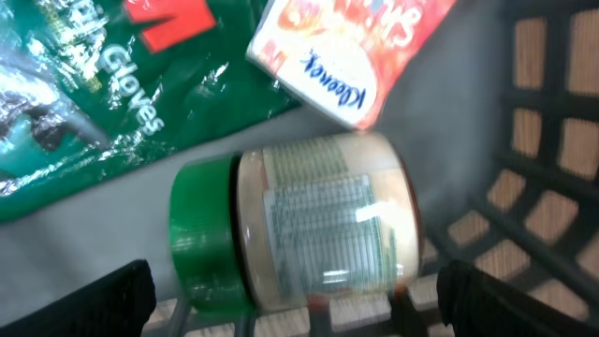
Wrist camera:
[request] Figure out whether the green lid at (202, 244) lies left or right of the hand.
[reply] left
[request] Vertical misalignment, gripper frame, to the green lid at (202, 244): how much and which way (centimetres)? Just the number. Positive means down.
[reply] -0.8
